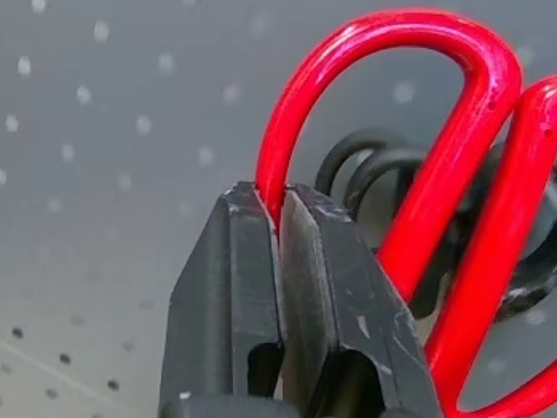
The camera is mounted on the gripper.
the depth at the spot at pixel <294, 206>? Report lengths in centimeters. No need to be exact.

approximately 12 centimeters

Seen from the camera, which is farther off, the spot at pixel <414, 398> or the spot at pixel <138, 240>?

the spot at pixel <138, 240>

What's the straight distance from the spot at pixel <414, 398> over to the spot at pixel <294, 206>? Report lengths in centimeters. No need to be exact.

approximately 5 centimeters

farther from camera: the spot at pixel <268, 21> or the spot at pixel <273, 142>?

the spot at pixel <268, 21>

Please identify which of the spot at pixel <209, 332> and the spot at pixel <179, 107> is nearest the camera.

the spot at pixel <209, 332>

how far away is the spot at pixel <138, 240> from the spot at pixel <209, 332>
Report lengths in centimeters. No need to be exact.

approximately 16 centimeters

